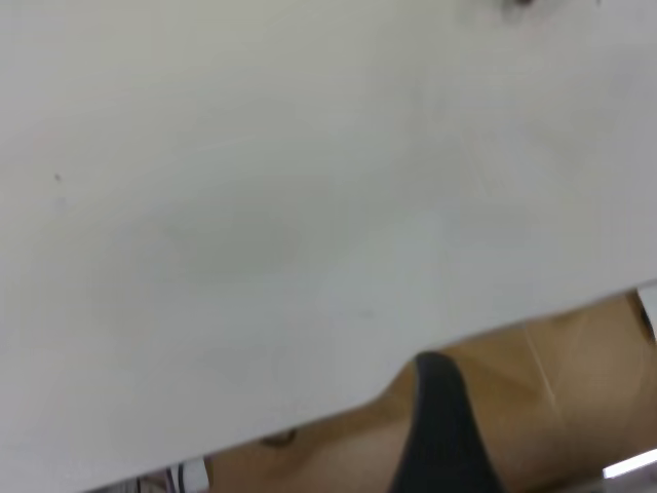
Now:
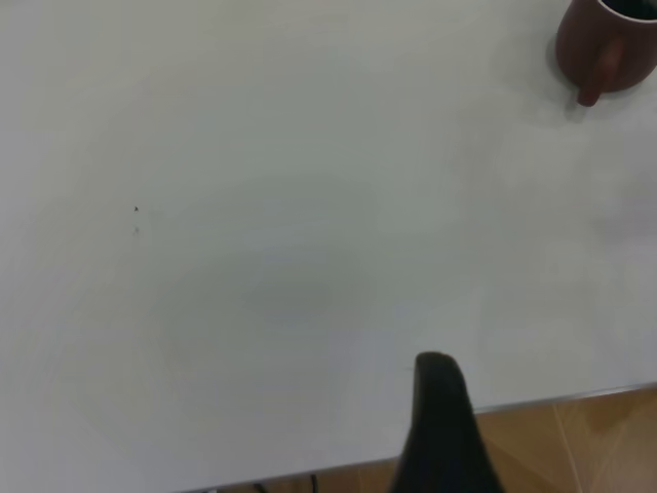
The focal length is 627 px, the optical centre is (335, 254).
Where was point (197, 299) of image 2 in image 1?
[142, 273]
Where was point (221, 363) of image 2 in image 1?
[177, 336]
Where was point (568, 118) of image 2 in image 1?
[506, 32]
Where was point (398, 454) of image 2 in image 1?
on the gripper
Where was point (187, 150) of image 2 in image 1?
[106, 112]
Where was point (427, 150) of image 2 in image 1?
[364, 83]
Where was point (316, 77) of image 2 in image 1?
[236, 13]
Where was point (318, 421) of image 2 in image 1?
[285, 382]
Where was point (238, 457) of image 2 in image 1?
[209, 429]
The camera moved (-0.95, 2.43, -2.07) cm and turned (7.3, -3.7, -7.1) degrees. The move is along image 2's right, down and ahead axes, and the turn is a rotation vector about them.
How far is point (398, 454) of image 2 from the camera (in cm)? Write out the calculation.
Match in image 1: it moves with the camera, so can't triangulate
Depth by eye ≈ 8.9 cm
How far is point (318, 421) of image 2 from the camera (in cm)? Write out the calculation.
Match in image 1: (285, 382)
Lens distortion: small
Without the rotation = (285, 382) rotated by (-7.3, 3.7, 7.1) degrees = (304, 462)
Disparity in y = 462 − 421 = 41 px
Pixels from centre = 462 − 254 = 208 px
Depth = (focal length × move down − pixels from centre × move ahead) ÷ disparity = (627 × 2.43 − 208 × (-2.07)) ÷ 41 = (1523.61 − (-430.56)) ÷ 41 = 1954.17 ÷ 41 = 47.7 cm
